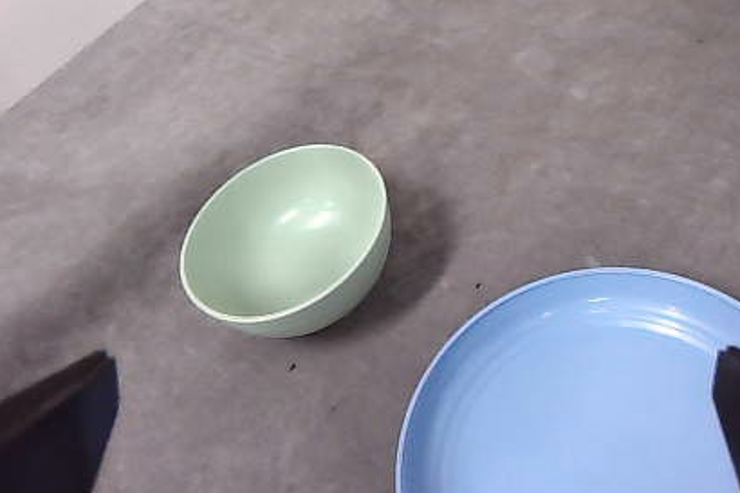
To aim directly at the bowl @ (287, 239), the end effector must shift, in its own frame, down.
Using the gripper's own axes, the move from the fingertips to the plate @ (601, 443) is 9.1 cm right, 19.3 cm down and 22.1 cm forward.
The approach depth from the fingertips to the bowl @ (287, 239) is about 40.3 cm.
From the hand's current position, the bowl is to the left.
